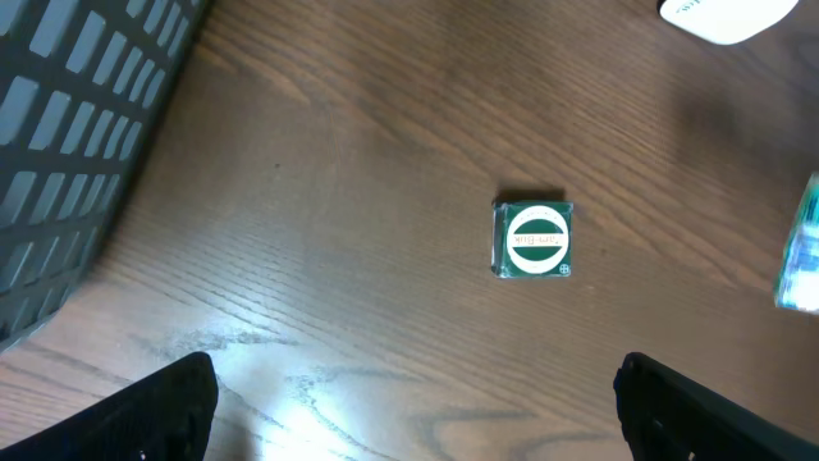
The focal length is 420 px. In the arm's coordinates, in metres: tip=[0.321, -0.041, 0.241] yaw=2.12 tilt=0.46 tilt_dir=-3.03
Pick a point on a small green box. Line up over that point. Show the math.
Small green box: at (532, 223)
Where the gripper would land: (346, 259)
Gap right in the image ~ 0.149 m
Gap up in the image ~ 0.032 m
Image right, in the arm's axes = (cos(yaw), sin(yaw)) = (cos(2.12), sin(2.12)) = (-0.522, 0.853)
Image up, in the arm's axes = (-sin(yaw), cos(yaw)) = (-0.853, -0.522)
Move = gap right * image right + gap up * image up = 0.149 * (-0.522, 0.853) + 0.032 * (-0.853, -0.522) = (-0.105, 0.110) m
Target = tip + move = (0.321, -0.041) + (-0.105, 0.110) = (0.216, 0.069) m
Distance to move = sqrt((-0.105)**2 + 0.110**2) = 0.152 m
Lined up already (within 0.02 m)? 0.152 >= 0.02, so no
